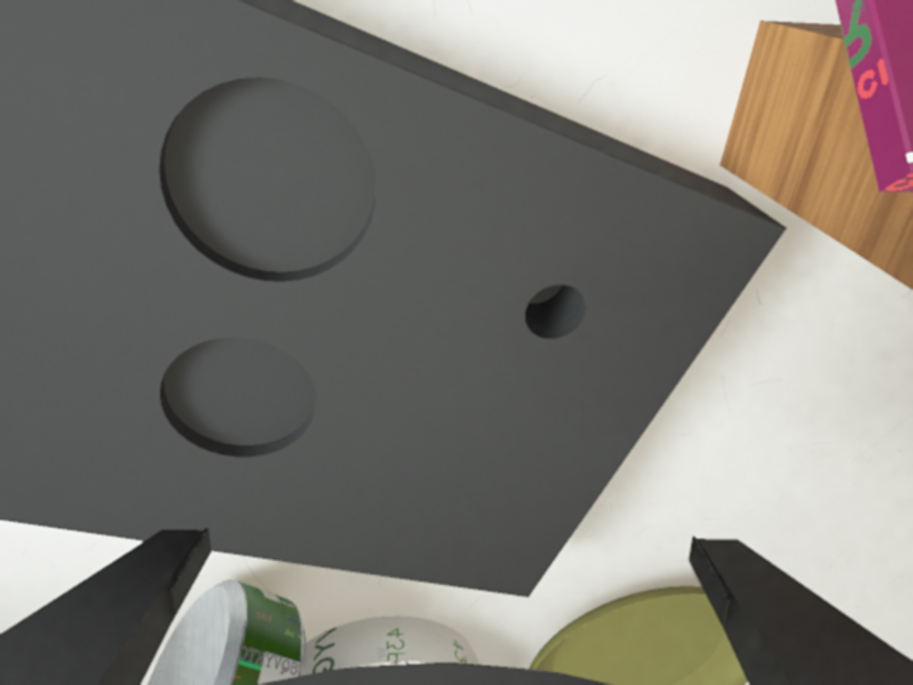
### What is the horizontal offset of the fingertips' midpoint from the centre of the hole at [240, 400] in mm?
63 millimeters

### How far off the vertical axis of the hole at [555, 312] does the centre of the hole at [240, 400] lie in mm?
100 millimeters

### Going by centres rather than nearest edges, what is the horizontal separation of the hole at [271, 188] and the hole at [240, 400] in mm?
69 millimeters

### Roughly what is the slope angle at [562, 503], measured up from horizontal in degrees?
0 degrees

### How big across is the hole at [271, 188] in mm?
53 millimeters

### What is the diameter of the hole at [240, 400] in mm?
46 millimeters

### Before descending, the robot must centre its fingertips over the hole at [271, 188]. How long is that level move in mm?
45 millimeters

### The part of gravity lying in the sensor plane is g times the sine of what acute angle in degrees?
34 degrees

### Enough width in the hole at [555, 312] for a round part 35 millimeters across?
nope

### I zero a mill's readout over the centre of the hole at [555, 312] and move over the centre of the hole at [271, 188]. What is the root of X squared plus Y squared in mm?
89 millimeters

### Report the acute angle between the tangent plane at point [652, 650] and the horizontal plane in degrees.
0 degrees

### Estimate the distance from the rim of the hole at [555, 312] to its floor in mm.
23 millimeters

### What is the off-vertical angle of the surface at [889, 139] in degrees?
0 degrees

